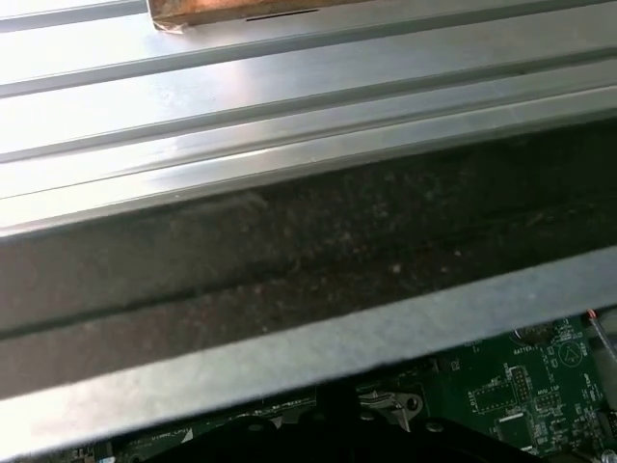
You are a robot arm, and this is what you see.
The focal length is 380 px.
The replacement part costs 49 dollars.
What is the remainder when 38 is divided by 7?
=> The remainder is 3.
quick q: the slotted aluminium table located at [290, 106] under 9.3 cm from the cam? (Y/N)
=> N
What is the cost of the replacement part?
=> The replacement part costs 49 dollars.
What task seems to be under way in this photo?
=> The robot appears to be working on a circuit board, possibly to assemble or dismantle it.
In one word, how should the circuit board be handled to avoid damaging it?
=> Gently
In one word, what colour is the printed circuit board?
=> Green
